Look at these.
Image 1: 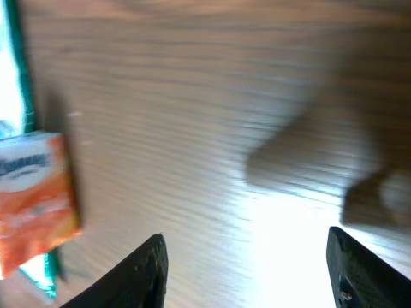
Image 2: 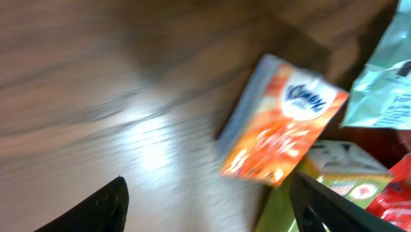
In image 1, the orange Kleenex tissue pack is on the left.
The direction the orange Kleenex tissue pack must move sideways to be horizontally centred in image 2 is left.
